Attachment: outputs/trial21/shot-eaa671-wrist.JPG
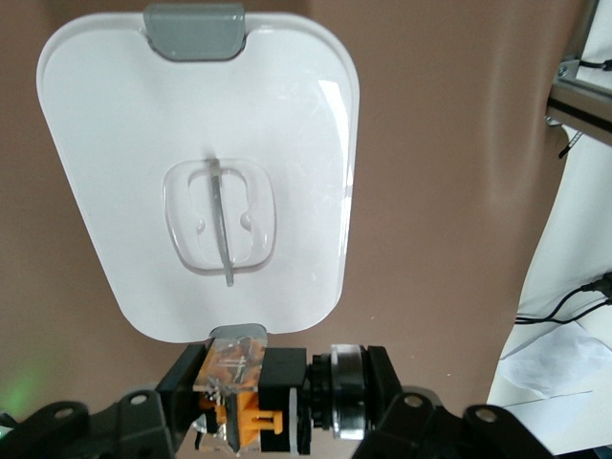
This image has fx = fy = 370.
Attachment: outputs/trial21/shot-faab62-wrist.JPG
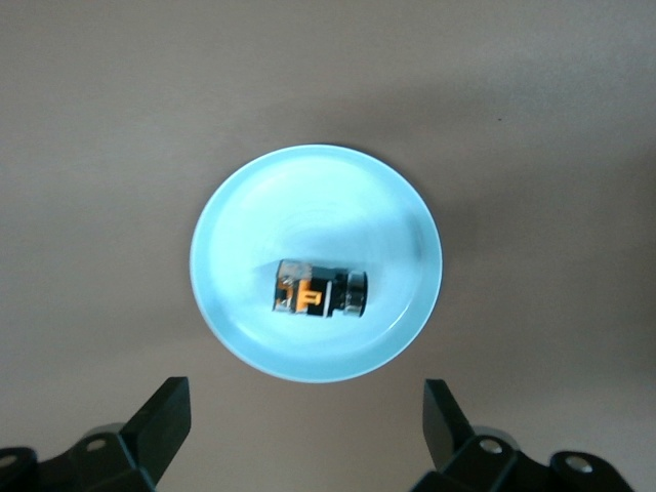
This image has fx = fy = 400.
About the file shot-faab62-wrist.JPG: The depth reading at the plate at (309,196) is 28.9 centimetres.
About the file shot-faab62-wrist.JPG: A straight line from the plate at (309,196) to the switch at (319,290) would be 6.9 centimetres long.
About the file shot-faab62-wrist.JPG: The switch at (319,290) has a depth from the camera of 27.7 centimetres.
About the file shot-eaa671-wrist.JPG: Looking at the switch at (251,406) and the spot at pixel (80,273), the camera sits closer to the switch at (251,406).
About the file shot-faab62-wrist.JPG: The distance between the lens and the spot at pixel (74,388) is 34.0 centimetres.
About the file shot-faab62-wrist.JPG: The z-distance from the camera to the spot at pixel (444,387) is 14.1 centimetres.
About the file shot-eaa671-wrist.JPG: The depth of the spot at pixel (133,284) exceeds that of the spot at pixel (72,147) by 8.3 centimetres.
